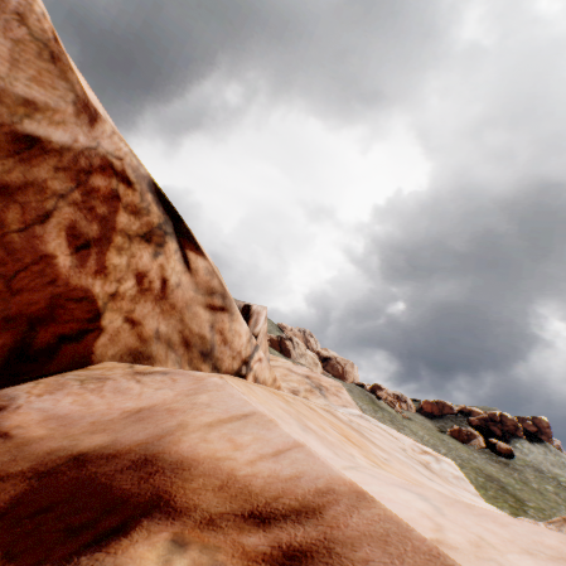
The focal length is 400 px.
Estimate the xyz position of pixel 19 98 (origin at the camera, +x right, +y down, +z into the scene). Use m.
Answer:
(-3.87, -2.68, 5.74)

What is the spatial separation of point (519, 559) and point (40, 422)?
451cm

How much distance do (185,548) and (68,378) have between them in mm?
4285

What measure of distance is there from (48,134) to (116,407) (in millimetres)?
4320

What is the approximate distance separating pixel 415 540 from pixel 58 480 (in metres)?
2.49

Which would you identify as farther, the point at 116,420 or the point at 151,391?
the point at 151,391

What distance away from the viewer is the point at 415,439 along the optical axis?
260 feet

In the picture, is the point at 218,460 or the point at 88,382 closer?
the point at 218,460

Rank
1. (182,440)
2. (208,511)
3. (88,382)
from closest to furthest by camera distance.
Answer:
(208,511) < (182,440) < (88,382)

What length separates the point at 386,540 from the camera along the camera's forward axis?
210 centimetres

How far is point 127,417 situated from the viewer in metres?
4.05

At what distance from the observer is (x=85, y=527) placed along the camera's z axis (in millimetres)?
2252

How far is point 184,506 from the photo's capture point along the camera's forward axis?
95.2 inches

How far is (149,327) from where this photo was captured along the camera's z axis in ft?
22.6

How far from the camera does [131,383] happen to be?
517cm

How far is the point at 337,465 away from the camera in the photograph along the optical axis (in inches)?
162

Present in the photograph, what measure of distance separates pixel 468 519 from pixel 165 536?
2560 millimetres

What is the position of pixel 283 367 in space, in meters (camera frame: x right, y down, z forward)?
(-0.13, 6.04, 28.37)

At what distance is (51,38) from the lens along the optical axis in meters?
6.35

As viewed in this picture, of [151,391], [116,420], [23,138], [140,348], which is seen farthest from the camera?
[140,348]

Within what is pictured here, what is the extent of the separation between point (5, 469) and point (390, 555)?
10.1ft

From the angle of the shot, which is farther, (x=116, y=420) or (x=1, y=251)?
(x=1, y=251)

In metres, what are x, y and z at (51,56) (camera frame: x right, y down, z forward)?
(-3.68, -3.56, 6.26)
